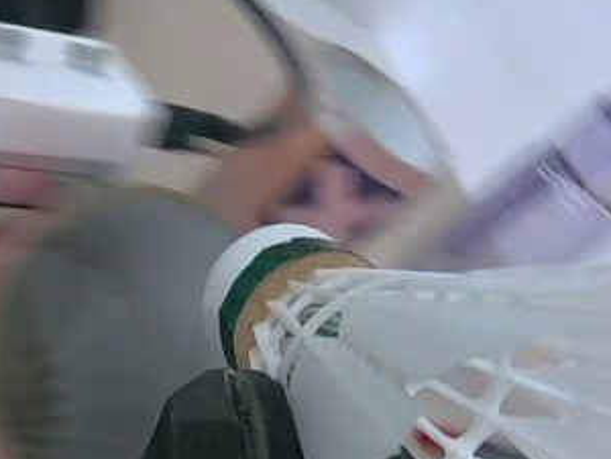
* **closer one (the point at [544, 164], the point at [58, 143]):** point at [58, 143]
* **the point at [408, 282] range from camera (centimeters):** 9.5
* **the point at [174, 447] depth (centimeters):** 6.8
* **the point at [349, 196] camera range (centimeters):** 29.6
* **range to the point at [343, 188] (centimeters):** 29.5
